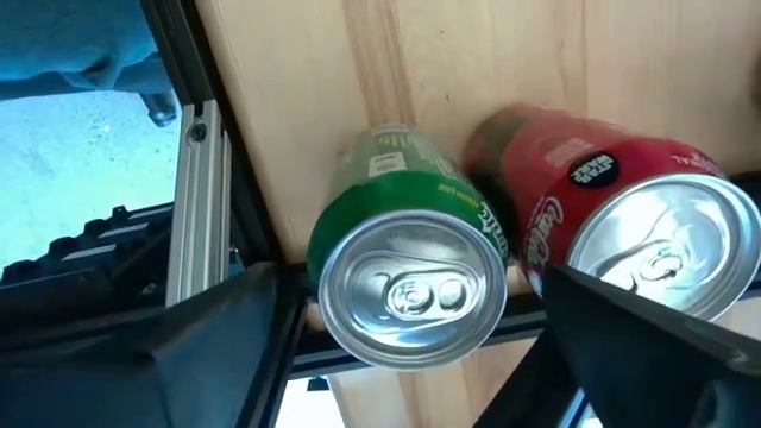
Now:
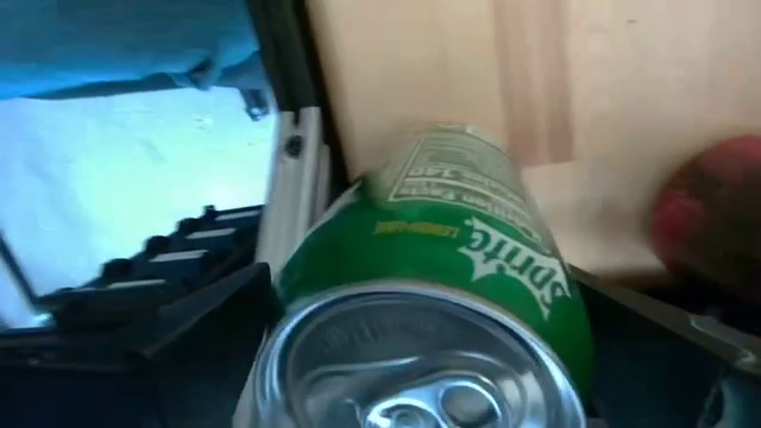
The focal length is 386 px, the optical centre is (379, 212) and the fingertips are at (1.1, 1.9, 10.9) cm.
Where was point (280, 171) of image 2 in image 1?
[187, 154]
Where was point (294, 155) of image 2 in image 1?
[199, 139]
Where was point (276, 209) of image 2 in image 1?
[184, 190]
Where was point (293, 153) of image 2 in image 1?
[198, 138]
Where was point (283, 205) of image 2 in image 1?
[190, 184]
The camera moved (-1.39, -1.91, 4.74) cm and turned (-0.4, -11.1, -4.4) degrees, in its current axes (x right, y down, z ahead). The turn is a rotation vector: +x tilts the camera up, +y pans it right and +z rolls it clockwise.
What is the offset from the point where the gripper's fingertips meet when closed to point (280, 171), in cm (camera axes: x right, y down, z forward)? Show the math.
Match in image 1: (187, 154)
Lens distortion: small
Without the rotation = (187, 154) rotated by (0.4, 11.1, 4.4) degrees = (277, 145)
Shift in y = 145 − 171 = -26 px
Pixels from centre = 145 − 212 = -67 px
Depth = (focal length × move down − pixels from centre × move ahead) ÷ shift = (386 × (-1.91) − (-67) × 4.74) ÷ (-26) = (-737.26 − (-317.58)) ÷ (-26) = -419.68 ÷ (-26) = 16.1 cm
Right of the camera = (x − centre x) × depth ÷ focal length = (280 − 379) × 16.1 ÷ 386 = -4.1 cm
Down from the camera = (y − centre y) × depth ÷ focal length = (171 − 212) × 16.1 ÷ 386 = -1.7 cm
From the fingertips = (right, down, depth) − fingertips = (-4.1, -1.7, 16.1) − (1.1, 1.9, 10.9) = (-5.2, -3.6, 5.2) cm
Between the fingers? no
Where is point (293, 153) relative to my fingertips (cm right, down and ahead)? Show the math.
Match in image 1: (198, 138)
Lens distortion: small
Without the rotation = (198, 138) rotated by (0.4, 11.1, 4.4) degrees = (288, 130)
Shift in y = 130 − 153 = -23 px
Pixels from centre = 130 − 212 = -82 px
Depth = (focal length × move down − pixels from centre × move ahead) ÷ shift = (386 × (-1.91) − (-82) × 4.74) ÷ (-23) = (-737.26 − (-388.68)) ÷ (-23) = -348.58 ÷ (-23) = 15.2 cm
Right of the camera = (x − centre x) × depth ÷ focal length = (293 − 379) × 15.2 ÷ 386 = -3.4 cm
Down from the camera = (y − centre y) × depth ÷ focal length = (153 − 212) × 15.2 ÷ 386 = -2.3 cm
From the fingertips = (right, down, depth) − fingertips = (-3.4, -2.3, 15.2) − (1.1, 1.9, 10.9) = (-4.5, -4.2, 4.3) cm
Between the fingers? no
